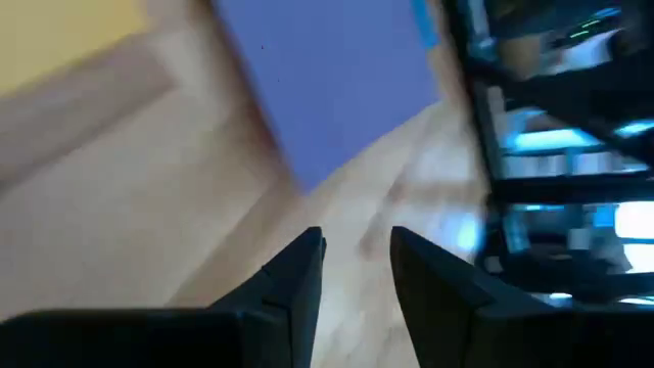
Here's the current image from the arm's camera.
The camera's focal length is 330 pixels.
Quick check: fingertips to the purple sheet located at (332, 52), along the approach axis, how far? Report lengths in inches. Along the gripper's pointing direction, the purple sheet located at (332, 52) lies ahead of the fingertips by 5.3 inches.
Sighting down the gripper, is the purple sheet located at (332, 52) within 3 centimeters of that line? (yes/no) No.
